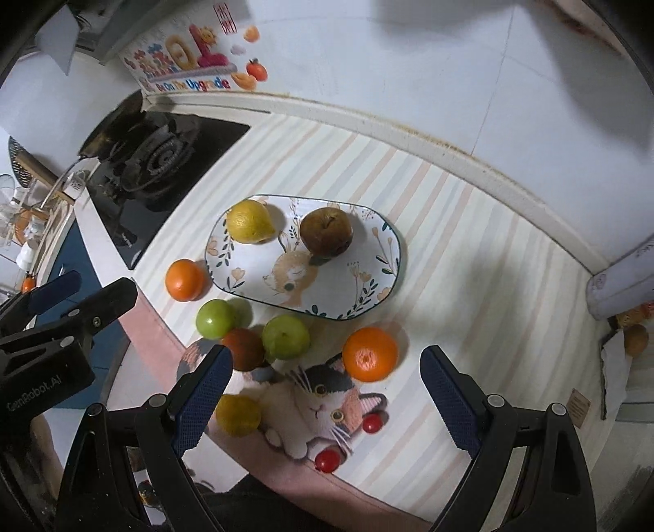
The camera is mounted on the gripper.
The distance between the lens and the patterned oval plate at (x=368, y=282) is 31.9 centimeters.
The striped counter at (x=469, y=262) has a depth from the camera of 31.5 centimeters.
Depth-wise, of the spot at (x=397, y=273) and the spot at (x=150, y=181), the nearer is the spot at (x=397, y=273).
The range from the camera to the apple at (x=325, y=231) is 29.3 centimeters.
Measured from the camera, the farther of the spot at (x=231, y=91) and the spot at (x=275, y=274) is the spot at (x=231, y=91).
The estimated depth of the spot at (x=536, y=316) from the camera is 27.2 centimeters.
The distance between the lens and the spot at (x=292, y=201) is 35.8 centimeters.
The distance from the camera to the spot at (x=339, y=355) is 30.6 centimeters.
